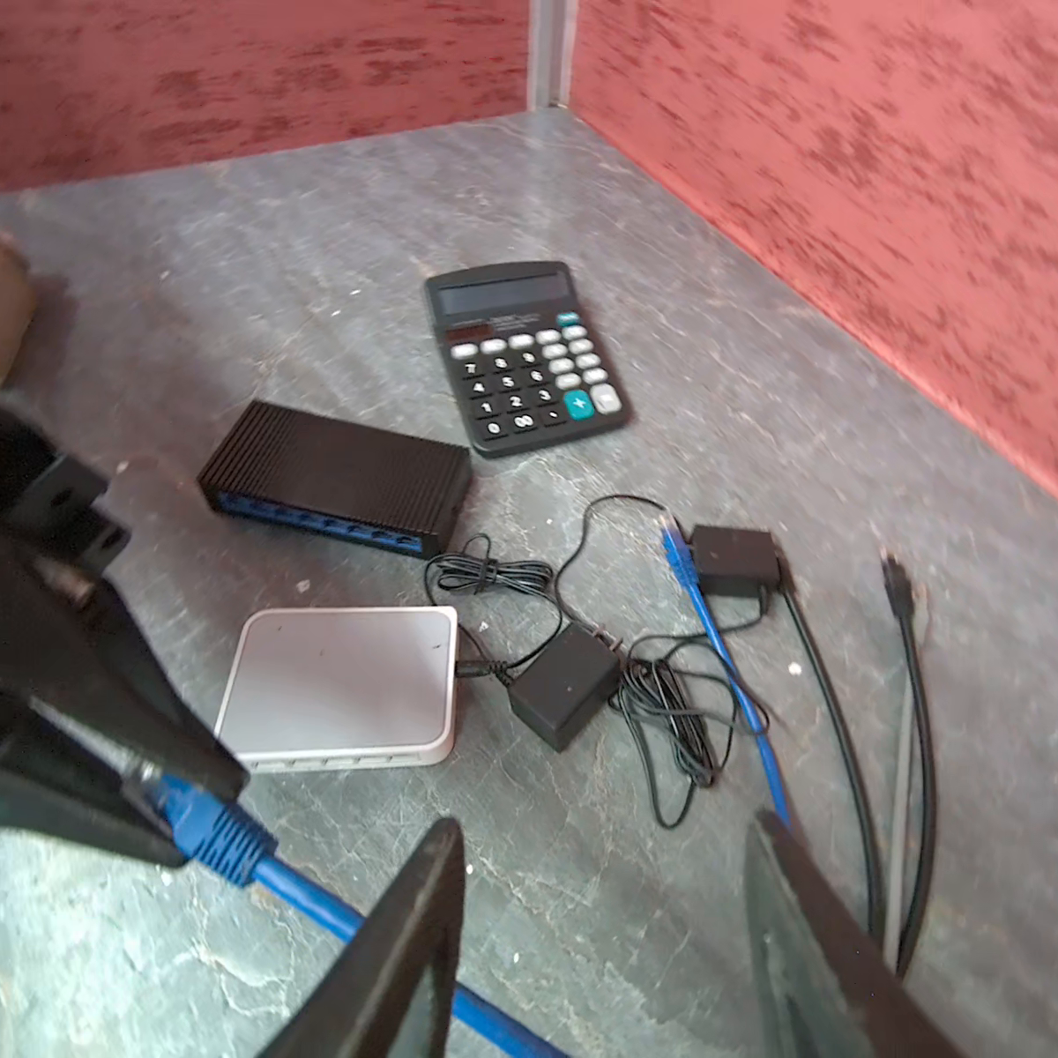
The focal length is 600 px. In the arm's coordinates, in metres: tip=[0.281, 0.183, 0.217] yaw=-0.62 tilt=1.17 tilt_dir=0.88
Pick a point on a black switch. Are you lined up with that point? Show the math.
Black switch: at (336, 475)
Going straight down, the gripper lands at: (518, 971)
Gap right in the picture ~ -0.124 m
Gap up in the picture ~ 0.221 m
Picture right, in the arm's axes = (cos(yaw), sin(yaw)) = (cos(-0.62), sin(-0.62)) = (0.814, -0.581)
Picture up, in the arm's axes = (-sin(yaw), cos(yaw)) = (0.581, 0.814)
Move = gap right * picture right + gap up * picture up = -0.124 * (0.814, -0.581) + 0.221 * (0.581, 0.814) = (0.027, 0.252) m
Goal = tip + move = (0.281, 0.183) + (0.027, 0.252) = (0.308, 0.435) m
Distance to move = sqrt(0.027**2 + 0.252**2) = 0.253 m
Lined up (within 0.02 m)? 0.253 >= 0.02, so no
